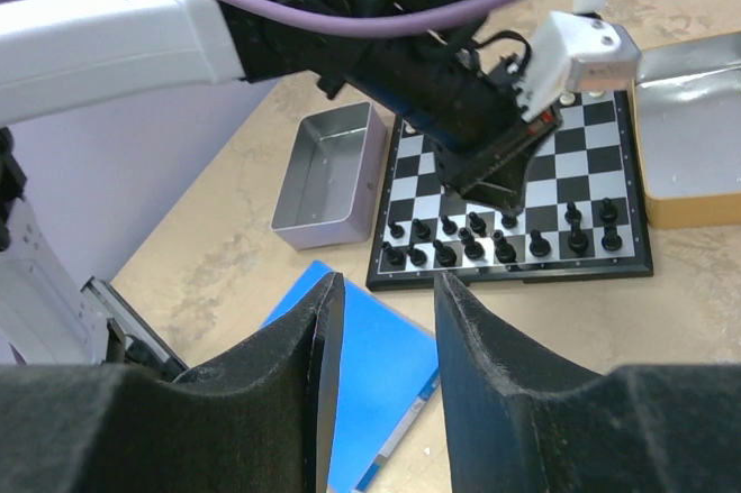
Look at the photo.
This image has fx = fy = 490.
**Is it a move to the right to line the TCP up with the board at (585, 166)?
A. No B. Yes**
B. Yes

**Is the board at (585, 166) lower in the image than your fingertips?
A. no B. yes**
A. no

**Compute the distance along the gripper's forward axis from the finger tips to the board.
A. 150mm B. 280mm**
B. 280mm

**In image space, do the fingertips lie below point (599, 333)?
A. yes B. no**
B. no

